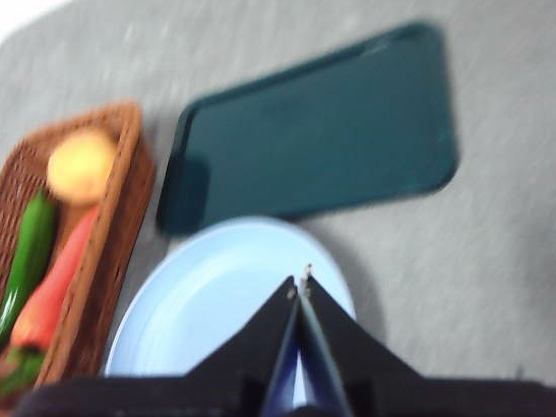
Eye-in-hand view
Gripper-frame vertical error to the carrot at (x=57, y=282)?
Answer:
Move 132mm down.
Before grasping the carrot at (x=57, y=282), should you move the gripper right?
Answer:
no
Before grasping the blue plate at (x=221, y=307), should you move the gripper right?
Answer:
no
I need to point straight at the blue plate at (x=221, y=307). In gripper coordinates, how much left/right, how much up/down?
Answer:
It's 61mm left and 132mm down.
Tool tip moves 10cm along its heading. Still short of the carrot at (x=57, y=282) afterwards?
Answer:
yes
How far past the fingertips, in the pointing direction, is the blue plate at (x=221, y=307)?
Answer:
Around 193mm forward.
